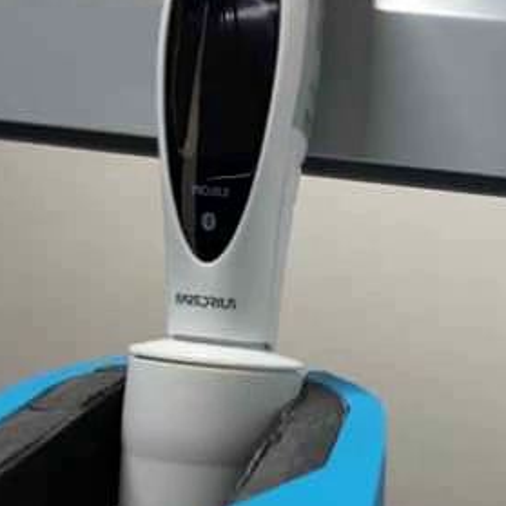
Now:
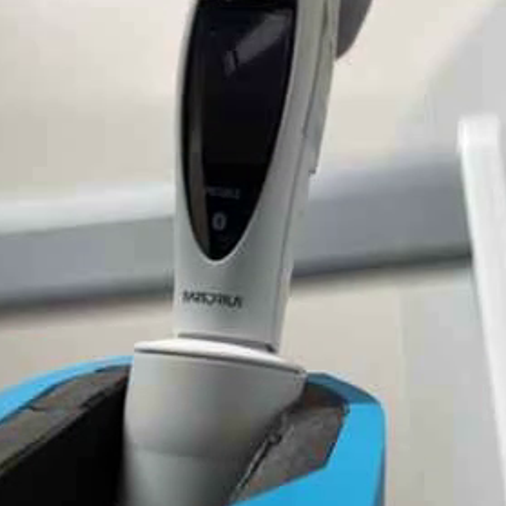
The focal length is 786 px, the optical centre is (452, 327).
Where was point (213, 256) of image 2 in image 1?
moved
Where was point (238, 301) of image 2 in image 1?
moved
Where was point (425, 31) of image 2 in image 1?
out of view
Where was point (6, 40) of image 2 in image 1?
out of view
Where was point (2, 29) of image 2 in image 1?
out of view
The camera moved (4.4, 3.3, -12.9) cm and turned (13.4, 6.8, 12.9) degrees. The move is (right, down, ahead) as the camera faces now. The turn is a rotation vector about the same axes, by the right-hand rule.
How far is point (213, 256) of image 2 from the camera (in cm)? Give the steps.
Same point in image 1: it moved, so can't triangulate
Estimated depth ~ 12.0 cm
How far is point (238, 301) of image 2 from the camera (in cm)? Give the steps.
Same point in image 1: it moved, so can't triangulate
Estimated depth ~ 12.1 cm
